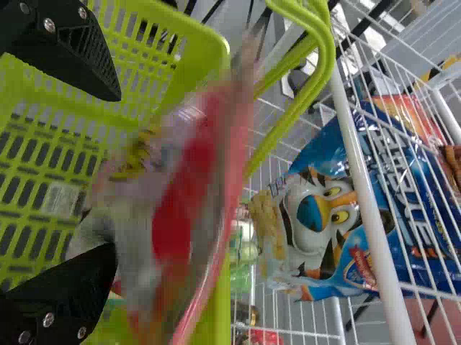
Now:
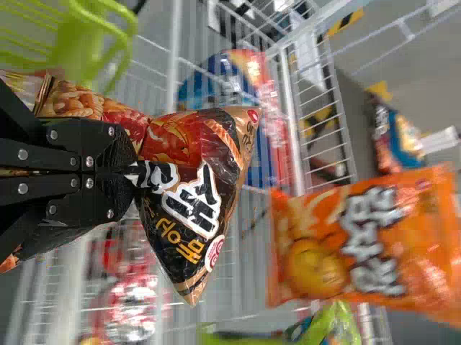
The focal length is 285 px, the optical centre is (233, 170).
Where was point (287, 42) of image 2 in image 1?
[442, 81]
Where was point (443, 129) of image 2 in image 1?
out of view
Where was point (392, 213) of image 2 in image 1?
out of view
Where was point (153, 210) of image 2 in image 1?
moved
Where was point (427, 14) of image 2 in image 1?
out of view
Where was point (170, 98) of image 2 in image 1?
[356, 159]
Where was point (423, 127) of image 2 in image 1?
out of view
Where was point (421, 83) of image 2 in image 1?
out of view
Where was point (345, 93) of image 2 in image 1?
out of view
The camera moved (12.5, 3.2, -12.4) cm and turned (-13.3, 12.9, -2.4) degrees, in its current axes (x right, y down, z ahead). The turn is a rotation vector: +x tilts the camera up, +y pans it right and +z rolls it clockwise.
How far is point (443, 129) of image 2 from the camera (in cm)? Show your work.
Same point in image 1: out of view, so can't triangulate
Depth by eye ≈ 202.3 cm
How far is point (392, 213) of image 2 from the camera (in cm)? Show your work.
Same point in image 1: out of view, so can't triangulate
Depth by eye ≈ 31.1 cm
